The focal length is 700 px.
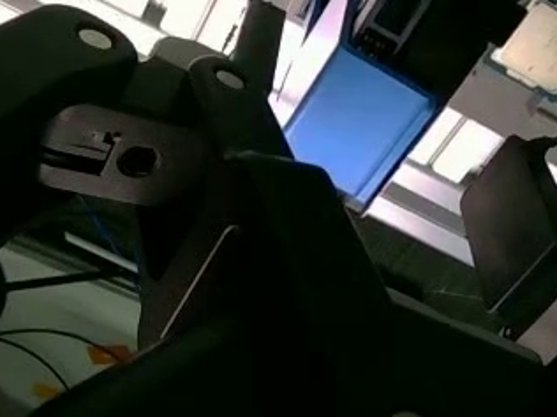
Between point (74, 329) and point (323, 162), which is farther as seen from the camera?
point (74, 329)

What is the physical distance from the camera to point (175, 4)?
0.930ft

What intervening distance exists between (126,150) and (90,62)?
0.014 meters

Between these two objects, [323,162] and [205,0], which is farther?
[205,0]

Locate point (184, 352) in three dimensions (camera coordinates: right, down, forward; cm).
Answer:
(-0.9, 1.4, 7.3)

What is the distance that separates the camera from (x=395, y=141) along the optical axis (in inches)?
5.11

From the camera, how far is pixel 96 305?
1.394 meters

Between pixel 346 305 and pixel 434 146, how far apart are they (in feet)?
0.797

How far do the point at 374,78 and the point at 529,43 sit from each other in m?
0.154

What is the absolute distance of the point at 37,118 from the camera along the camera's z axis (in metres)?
0.093

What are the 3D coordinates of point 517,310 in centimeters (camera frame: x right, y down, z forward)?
(4.5, 1.9, 12.9)

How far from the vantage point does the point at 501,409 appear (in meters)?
0.081

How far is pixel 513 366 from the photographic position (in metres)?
0.088

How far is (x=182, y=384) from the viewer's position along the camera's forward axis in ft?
0.228

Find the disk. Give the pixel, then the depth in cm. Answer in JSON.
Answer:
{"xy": [362, 118], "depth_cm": 12.8}

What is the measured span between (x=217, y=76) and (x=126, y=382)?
0.060 meters

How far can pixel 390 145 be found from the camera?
131 millimetres

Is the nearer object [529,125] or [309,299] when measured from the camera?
[309,299]
